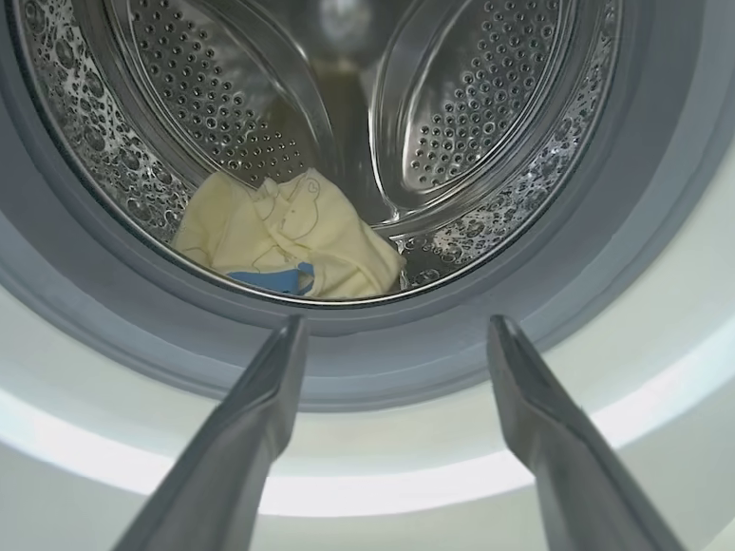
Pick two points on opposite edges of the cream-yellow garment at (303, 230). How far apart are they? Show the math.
True size ≈ 20.9 cm
Endpoints: (191, 200), (402, 257)
Apparent size = √((402 - 191)² + (257 - 200)²) = 219 px
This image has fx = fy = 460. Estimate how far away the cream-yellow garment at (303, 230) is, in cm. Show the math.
Depth = focal length × true size / apparent size = 460 × 20.9 / 219 = 43.9 cm
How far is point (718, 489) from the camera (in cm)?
30.2
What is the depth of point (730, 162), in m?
0.191
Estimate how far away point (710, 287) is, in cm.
22.6
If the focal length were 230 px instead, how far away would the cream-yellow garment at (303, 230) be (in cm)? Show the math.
Depth = focal length × true size / apparent size = 230 × 20.9 / 219 = 21.9 cm
